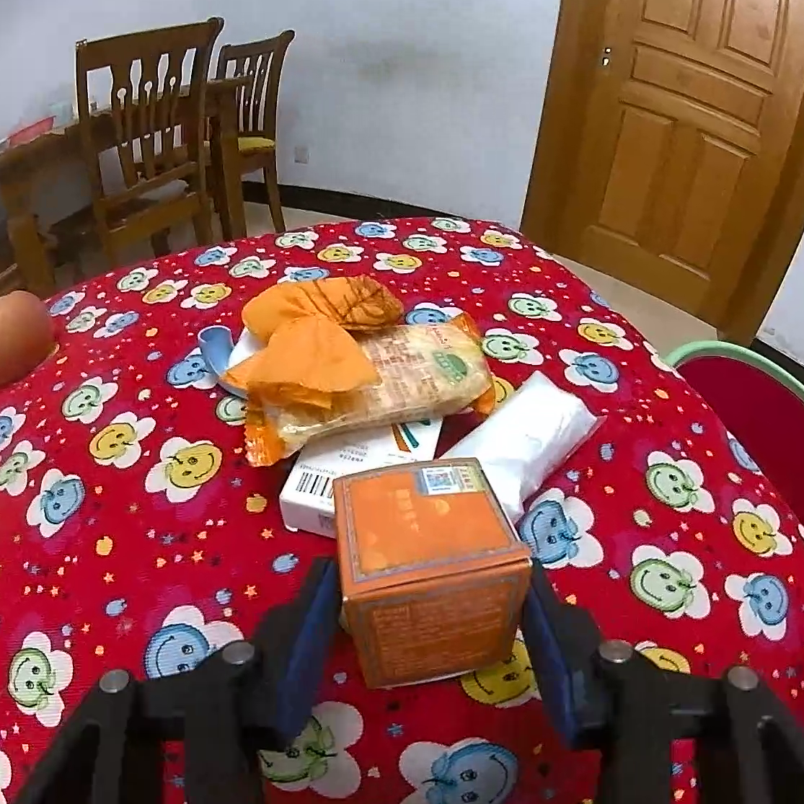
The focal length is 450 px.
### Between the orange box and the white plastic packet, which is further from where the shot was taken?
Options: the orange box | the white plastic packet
the white plastic packet

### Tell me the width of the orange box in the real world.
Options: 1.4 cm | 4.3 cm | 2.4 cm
4.3 cm

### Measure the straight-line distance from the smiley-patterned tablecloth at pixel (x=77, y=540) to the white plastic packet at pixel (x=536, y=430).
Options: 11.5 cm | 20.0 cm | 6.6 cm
20.0 cm

